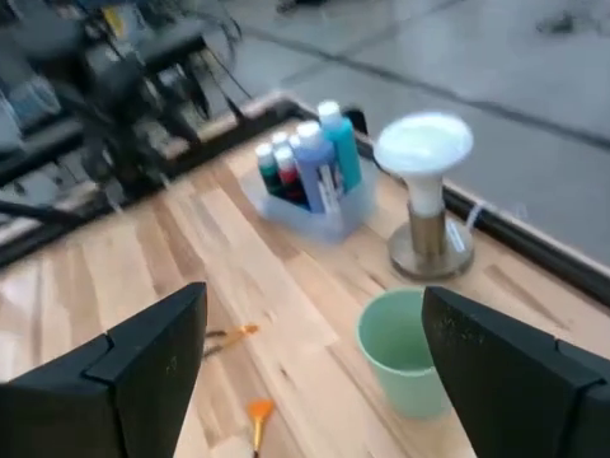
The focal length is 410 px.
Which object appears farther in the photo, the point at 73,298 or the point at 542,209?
the point at 542,209

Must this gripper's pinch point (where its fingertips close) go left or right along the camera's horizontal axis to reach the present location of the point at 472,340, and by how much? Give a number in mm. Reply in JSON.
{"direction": "right", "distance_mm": 30}

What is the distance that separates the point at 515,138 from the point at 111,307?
81.84 inches

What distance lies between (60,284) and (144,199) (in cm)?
22.6

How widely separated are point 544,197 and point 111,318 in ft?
5.69

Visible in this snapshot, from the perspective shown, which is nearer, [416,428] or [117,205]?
[416,428]

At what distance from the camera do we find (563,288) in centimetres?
44.8

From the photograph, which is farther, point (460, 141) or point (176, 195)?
point (176, 195)

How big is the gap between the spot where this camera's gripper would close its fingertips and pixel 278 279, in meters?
0.45

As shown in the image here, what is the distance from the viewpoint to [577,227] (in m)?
1.59

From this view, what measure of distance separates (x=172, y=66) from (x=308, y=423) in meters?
1.04

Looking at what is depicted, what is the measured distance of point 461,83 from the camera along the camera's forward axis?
2627 millimetres

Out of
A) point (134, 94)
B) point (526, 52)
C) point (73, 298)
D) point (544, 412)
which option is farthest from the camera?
point (526, 52)

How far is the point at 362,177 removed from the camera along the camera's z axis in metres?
0.58

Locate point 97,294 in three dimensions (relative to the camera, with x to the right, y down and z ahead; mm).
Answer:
(-324, 102, 622)

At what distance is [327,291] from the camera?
520mm

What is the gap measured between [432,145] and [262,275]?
11.21 inches

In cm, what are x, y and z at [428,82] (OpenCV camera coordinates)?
(80.3, -95.7, 275.2)

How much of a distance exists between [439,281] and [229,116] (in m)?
0.67

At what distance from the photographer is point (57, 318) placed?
1.973 feet

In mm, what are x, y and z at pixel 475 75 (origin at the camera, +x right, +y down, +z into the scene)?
(1064, -958, 2654)

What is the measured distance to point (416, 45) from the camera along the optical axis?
325.2cm

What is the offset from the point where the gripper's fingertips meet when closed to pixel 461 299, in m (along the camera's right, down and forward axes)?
(0.032, -0.003, -0.015)

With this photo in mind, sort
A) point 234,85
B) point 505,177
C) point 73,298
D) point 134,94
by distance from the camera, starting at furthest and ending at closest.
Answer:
point 234,85 > point 505,177 > point 73,298 > point 134,94

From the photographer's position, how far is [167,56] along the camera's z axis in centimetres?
110.4

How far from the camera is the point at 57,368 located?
0.199ft

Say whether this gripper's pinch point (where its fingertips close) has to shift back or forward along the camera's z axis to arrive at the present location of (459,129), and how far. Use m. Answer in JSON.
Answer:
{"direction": "forward", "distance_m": 0.298}
